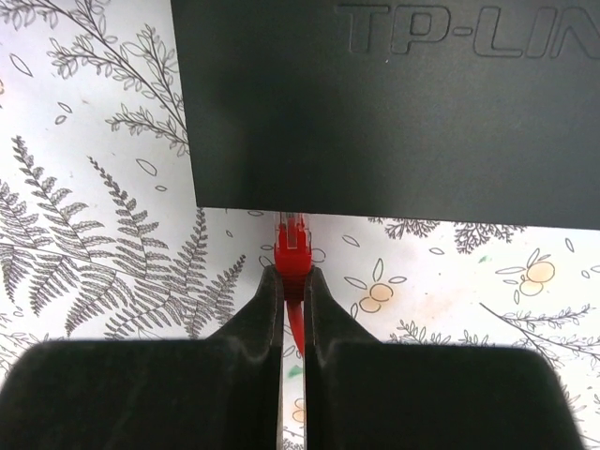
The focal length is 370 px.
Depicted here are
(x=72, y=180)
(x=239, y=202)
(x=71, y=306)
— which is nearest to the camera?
(x=239, y=202)

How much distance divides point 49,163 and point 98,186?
2.0cm

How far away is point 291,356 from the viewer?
0.176 metres

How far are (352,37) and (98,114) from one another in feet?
0.310

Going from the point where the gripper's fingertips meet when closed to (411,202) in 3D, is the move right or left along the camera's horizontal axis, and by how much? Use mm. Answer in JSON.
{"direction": "right", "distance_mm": 32}

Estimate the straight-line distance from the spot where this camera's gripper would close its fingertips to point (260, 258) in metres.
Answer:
0.017

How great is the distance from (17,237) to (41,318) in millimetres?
47

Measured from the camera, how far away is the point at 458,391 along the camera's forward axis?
0.032 m

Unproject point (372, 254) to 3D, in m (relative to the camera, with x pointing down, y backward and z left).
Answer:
(0.010, -0.144, -0.028)

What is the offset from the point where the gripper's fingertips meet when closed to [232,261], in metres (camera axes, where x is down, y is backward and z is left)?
(-0.006, -0.004, 0.027)

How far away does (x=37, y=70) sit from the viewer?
0.124 meters

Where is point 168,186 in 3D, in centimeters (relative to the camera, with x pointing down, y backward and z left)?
(-1.6, -14.0, 5.0)

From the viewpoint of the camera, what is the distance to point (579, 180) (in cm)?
9.5

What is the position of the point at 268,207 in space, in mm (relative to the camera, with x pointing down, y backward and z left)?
(-7, -112, 10)

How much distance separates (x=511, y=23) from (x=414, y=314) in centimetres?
11.1

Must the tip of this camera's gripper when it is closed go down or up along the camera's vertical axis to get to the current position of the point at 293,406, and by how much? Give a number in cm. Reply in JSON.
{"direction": "down", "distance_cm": 7.5}

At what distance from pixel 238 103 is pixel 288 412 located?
0.540 ft

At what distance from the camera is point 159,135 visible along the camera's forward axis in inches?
5.14

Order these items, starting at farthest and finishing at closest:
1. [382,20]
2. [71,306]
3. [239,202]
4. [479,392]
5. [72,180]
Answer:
[71,306] → [72,180] → [239,202] → [382,20] → [479,392]

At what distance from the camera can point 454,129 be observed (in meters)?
0.092

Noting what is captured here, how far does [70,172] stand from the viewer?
5.57 inches

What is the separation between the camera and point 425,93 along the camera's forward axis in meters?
0.089

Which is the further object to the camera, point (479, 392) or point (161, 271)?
point (161, 271)

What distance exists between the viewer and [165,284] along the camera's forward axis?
0.535 ft

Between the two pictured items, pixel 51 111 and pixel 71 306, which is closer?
pixel 51 111

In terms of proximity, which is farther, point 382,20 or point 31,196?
point 31,196

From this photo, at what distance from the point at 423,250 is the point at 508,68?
0.073m
